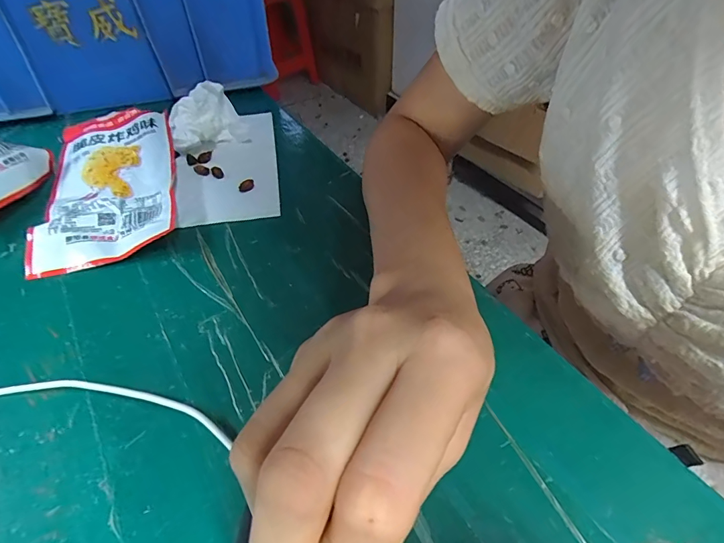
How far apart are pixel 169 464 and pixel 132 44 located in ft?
1.378

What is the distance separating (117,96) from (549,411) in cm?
53.8

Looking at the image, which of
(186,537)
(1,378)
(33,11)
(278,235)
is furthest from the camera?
(33,11)

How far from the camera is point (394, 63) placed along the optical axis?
163.2cm

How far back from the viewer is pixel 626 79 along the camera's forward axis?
19.0cm

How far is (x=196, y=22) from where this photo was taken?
1.268 ft

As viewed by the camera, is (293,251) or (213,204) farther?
(213,204)

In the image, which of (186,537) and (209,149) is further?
(209,149)

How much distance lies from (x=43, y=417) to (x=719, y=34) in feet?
1.145

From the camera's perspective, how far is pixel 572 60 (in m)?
0.216

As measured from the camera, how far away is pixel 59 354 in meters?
0.237

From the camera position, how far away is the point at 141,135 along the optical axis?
36.8cm

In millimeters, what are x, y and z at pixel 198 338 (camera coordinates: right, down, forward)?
(-98, 40, 246)

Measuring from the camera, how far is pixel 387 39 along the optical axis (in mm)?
1575

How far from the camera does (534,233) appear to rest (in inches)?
51.60

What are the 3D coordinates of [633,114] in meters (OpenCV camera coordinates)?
(0.128, -0.073, 0.193)

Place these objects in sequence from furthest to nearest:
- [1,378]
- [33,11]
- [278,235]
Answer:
[33,11] → [278,235] → [1,378]

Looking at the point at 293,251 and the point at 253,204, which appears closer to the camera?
the point at 293,251

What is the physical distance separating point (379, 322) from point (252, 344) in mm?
149

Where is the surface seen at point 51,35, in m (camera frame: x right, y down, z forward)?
(-0.294, -0.224, 0.390)

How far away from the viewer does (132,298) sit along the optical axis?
0.870ft

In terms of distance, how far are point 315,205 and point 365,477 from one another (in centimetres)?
26.8

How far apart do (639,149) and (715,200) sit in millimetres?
39
